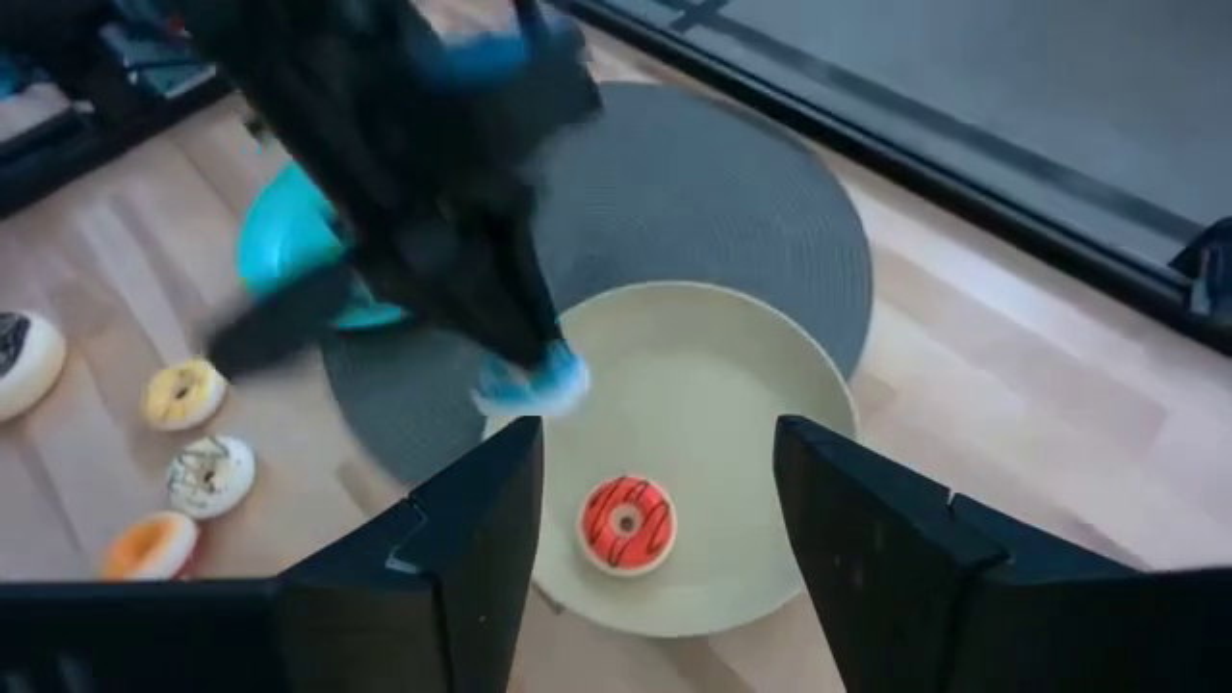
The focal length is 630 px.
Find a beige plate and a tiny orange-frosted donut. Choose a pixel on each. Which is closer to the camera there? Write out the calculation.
Beige plate: at (707, 366), depth ≈ 37.0 cm
Tiny orange-frosted donut: at (626, 520), depth ≈ 31.1 cm
Compare the depths: 31.1 < 37.0
Closer: tiny orange-frosted donut
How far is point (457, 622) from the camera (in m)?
0.064
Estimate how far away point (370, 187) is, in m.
0.216
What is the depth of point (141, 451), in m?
0.391
